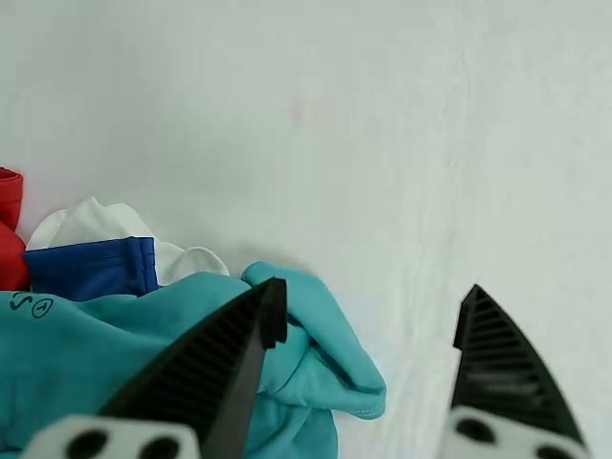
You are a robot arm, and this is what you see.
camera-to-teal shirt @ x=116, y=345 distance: 202 mm.
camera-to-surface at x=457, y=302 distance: 267 mm.
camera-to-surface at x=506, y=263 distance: 265 mm.
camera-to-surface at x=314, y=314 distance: 247 mm.
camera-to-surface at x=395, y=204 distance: 283 mm.
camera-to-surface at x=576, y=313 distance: 253 mm.
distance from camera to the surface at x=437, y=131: 284 mm.
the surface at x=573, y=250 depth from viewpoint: 259 mm.
